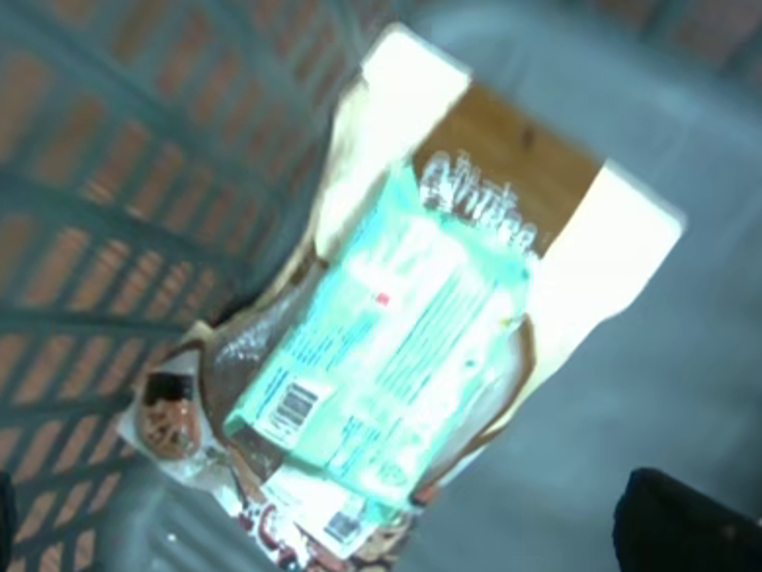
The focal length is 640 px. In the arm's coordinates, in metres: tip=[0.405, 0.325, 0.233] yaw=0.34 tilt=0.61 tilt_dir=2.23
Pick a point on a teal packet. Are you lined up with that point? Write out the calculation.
Teal packet: pixel (356, 399)
Where the gripper would land if it went straight down: (391, 404)
Offset right in the picture ≈ -0.013 m
Offset up in the picture ≈ 0.002 m
Picture right, in the arm's axes = (cos(yaw), sin(yaw)) = (cos(0.34), sin(0.34)) = (0.943, 0.333)
Picture up, in the arm's axes = (-sin(yaw), cos(yaw)) = (-0.333, 0.943)
Move = offset right × picture right + offset up × picture up = -0.013 × (0.943, 0.333) + 0.002 × (-0.333, 0.943) = (-0.013, -0.002) m
New position = tip + move = (0.405, 0.325) + (-0.013, -0.002) = (0.392, 0.323) m
Distance to move = √((-0.013)² + (-0.002)²) = 0.013 m
Lined up (within 0.02 m)? 0.013 < 0.02, so yes
